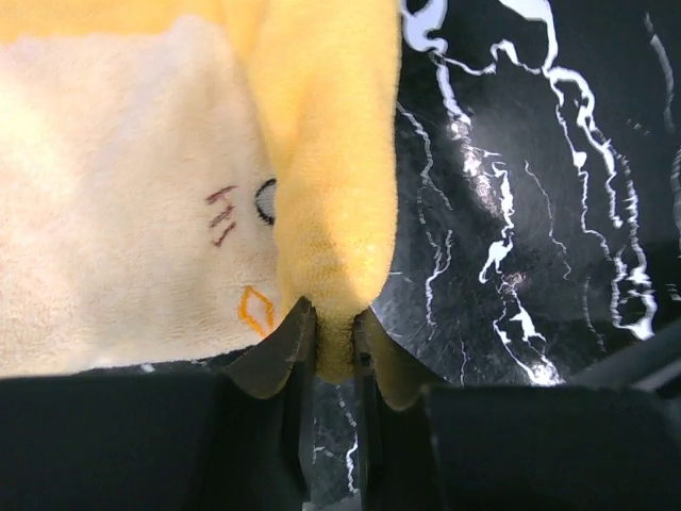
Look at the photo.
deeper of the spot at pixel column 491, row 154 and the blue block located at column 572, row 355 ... no blue block in this image
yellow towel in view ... true
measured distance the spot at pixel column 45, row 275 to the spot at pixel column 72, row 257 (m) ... 0.014
